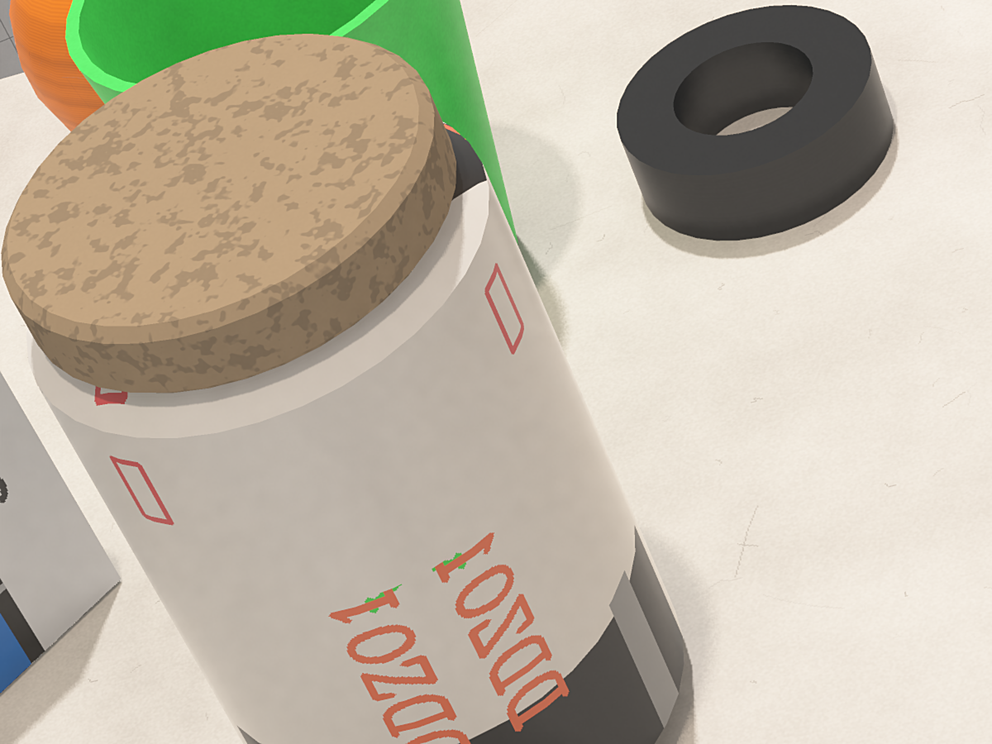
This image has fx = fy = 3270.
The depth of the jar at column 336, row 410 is 52.8 cm.
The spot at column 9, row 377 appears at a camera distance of 76.7 cm.
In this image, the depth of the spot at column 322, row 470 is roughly 53.4 cm.
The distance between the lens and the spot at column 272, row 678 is 57.0 cm.
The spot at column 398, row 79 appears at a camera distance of 54.8 cm.
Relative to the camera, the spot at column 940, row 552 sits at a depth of 62.4 cm.
